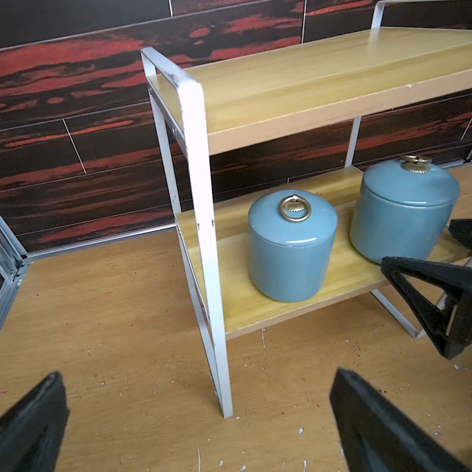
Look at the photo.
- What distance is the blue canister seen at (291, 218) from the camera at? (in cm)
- 22.4 centimetres
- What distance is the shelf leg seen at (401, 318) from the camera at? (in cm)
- 40.6 centimetres
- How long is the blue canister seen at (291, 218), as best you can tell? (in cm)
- 9.7 centimetres
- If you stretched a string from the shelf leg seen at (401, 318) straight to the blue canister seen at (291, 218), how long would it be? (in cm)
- 31.7 centimetres
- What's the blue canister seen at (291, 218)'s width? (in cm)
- 6.6 centimetres
